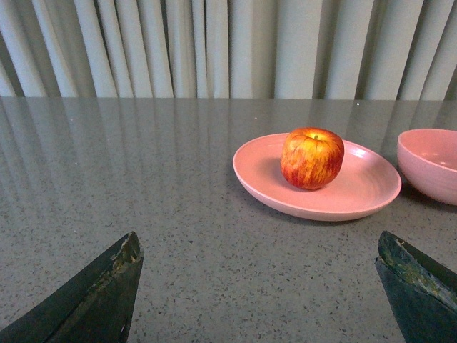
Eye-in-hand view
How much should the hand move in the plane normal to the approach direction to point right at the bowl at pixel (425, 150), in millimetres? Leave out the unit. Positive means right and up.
256, -90

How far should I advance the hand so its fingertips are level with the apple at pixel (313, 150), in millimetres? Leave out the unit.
196

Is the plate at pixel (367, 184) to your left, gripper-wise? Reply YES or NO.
NO

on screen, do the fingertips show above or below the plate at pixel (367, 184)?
below

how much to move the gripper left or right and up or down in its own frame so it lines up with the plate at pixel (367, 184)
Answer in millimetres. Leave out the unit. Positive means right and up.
161, -113

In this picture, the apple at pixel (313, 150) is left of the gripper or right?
right

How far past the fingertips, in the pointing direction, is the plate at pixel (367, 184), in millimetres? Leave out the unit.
217

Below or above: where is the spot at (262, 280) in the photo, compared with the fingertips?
below

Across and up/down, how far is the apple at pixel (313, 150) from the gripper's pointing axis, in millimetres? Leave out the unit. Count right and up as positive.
81, -58

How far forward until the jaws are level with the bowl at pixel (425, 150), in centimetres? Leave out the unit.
26.6

